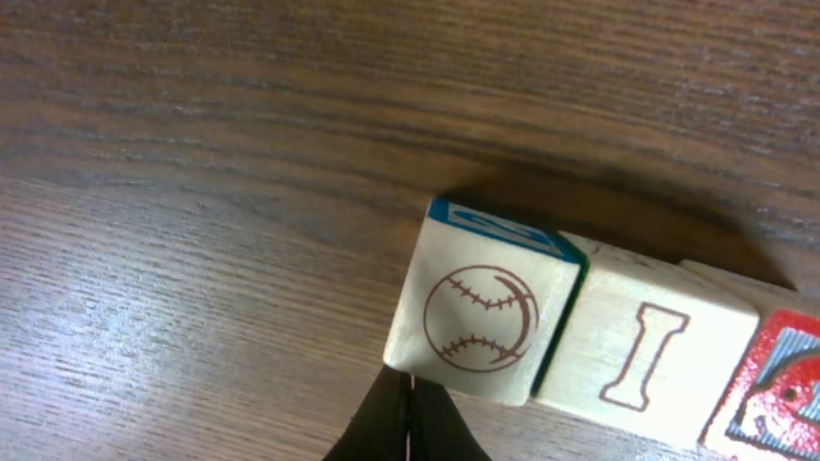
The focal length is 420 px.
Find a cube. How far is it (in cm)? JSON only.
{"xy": [493, 269], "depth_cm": 7.3}
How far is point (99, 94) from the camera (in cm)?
10.8
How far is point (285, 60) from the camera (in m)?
0.101
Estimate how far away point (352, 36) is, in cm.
9.8
